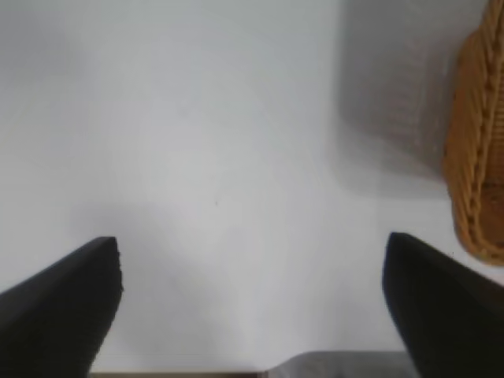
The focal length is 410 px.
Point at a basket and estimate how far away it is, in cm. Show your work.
Position in the image: (480, 150)
Edge pixels: (473, 32), (473, 256)
Size in pixels = 256 - 32 = 224 px
Physical size: about 14.2 cm
Depth = focal length * physical size / size in pixels = 410 * 14.2 / 224 = 26.0 cm
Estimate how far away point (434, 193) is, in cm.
34.5
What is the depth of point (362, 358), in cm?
37.9
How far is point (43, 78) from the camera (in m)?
0.311
